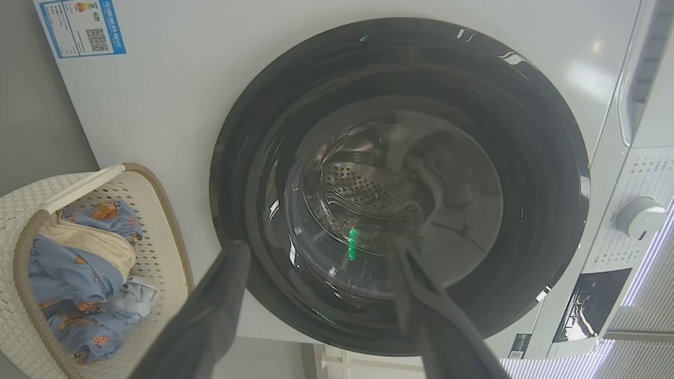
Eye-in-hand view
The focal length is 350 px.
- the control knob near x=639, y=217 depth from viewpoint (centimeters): 43.9
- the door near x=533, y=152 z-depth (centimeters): 40.4
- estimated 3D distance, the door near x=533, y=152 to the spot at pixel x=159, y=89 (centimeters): 46.6
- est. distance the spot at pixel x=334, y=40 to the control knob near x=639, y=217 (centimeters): 43.8
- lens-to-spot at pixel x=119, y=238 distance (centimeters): 45.5
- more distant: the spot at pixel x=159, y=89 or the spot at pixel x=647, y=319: spot at pixel x=647, y=319
